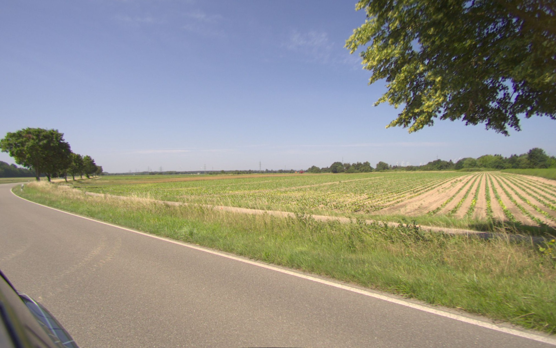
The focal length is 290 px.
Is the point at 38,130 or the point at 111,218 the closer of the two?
the point at 111,218

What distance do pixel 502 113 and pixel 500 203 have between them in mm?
17484

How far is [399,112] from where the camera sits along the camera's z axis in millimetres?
6312

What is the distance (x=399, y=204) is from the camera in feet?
70.3

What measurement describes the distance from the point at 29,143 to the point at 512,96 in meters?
63.7

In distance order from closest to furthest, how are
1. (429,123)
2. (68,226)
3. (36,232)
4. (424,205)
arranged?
(429,123)
(36,232)
(68,226)
(424,205)

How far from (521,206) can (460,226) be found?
1164 centimetres

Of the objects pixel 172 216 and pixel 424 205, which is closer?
pixel 172 216

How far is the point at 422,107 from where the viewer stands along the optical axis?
5.63 m

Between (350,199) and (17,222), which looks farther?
(350,199)

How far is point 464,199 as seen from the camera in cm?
2277

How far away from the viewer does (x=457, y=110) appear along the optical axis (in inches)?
244

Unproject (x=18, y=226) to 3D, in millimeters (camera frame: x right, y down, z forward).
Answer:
(-8392, 1713, 9491)

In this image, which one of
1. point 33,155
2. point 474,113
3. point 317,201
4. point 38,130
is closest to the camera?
point 474,113

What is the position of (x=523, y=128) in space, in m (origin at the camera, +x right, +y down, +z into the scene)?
(6.06, -1.04, 7.01)

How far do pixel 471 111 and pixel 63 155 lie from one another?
208 ft

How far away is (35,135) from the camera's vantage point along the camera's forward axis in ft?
165

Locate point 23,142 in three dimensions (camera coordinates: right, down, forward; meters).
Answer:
(-42.99, -5.12, 49.73)

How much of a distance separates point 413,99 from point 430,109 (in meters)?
0.63

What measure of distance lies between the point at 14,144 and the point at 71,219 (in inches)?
2045

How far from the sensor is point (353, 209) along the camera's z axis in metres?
17.0

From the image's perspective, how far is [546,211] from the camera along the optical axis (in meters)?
15.3

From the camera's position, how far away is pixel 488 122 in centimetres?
744
